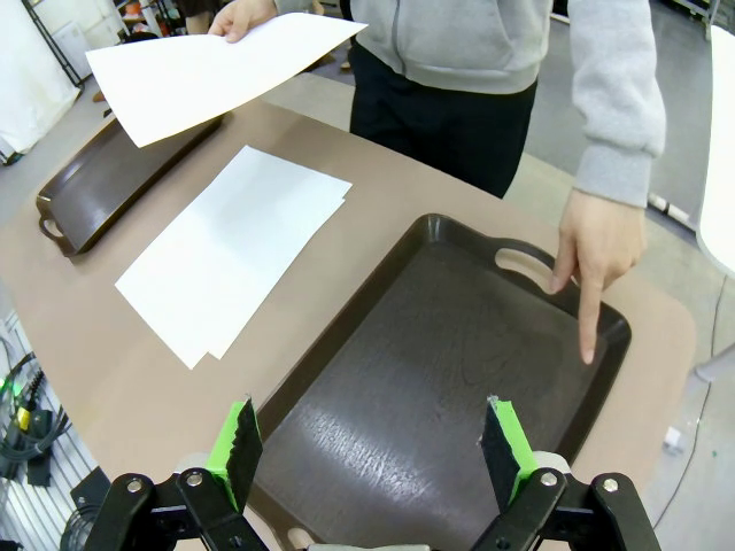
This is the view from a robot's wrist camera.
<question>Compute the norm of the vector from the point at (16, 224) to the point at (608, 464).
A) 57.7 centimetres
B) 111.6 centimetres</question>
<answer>B) 111.6 centimetres</answer>
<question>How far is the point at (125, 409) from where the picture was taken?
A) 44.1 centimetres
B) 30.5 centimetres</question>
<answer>A) 44.1 centimetres</answer>
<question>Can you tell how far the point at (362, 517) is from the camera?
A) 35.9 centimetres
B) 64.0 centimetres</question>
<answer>A) 35.9 centimetres</answer>
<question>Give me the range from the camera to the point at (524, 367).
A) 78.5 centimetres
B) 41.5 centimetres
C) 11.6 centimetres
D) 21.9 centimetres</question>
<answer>B) 41.5 centimetres</answer>
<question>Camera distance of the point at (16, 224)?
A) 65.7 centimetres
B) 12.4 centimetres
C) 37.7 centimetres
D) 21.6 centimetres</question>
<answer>A) 65.7 centimetres</answer>
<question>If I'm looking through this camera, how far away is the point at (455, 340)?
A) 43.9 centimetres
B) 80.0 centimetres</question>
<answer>A) 43.9 centimetres</answer>
